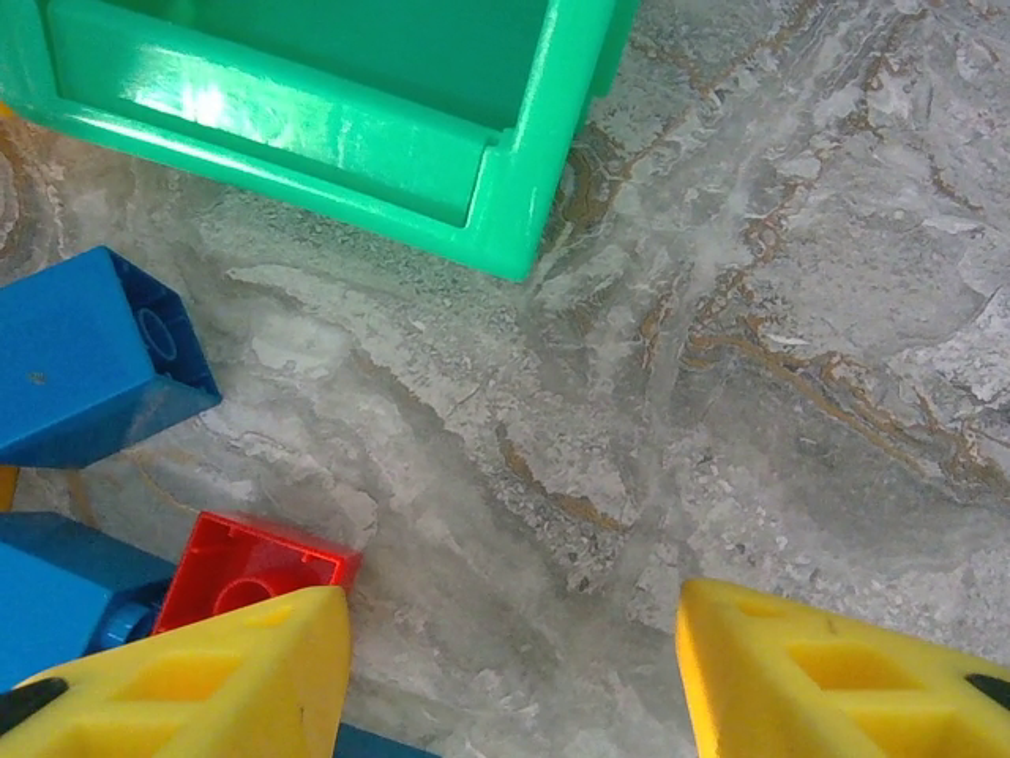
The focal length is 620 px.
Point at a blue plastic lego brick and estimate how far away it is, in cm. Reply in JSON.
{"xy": [103, 363], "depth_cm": 12.2}
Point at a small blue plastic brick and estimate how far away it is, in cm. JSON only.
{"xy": [352, 735], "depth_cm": 13.7}
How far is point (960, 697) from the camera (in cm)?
5.8
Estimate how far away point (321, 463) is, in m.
0.150
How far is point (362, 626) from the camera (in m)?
0.143
